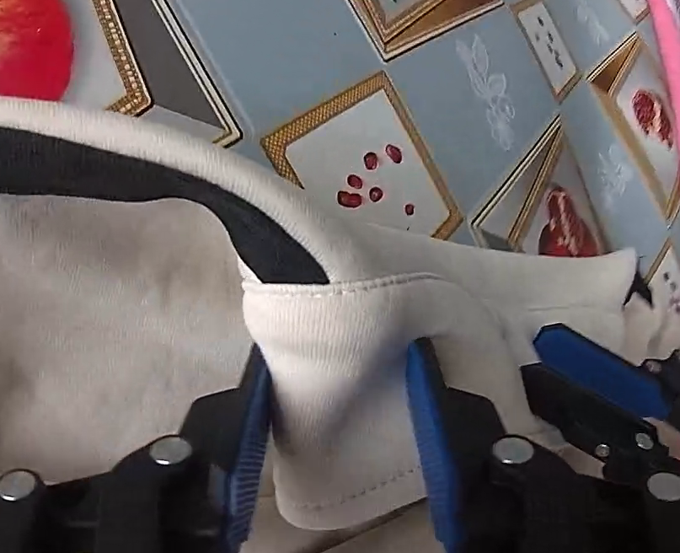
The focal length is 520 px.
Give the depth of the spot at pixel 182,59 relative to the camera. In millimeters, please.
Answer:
132
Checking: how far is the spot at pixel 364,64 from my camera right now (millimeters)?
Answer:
177
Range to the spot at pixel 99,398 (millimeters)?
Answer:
100
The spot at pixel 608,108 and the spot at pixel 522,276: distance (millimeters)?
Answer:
230
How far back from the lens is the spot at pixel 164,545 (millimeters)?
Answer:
62
